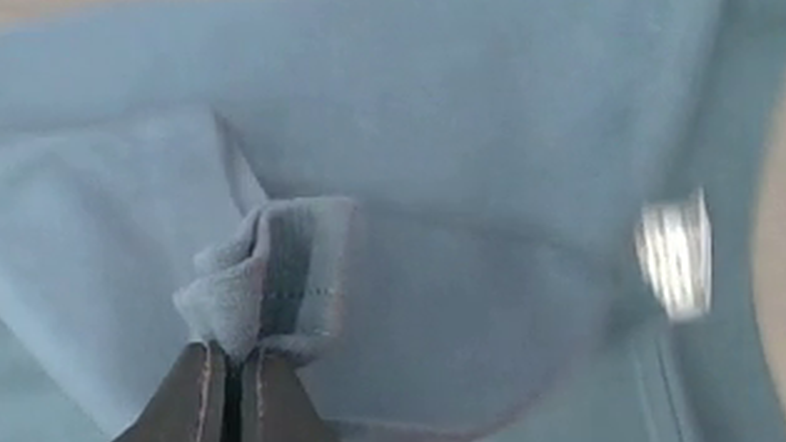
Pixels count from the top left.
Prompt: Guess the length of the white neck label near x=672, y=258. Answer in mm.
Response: 33mm

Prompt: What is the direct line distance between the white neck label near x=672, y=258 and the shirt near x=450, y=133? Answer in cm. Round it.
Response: 8cm

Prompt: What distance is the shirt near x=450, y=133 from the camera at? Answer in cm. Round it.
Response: 31cm

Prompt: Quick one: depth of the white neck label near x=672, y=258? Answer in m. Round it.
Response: 0.28m

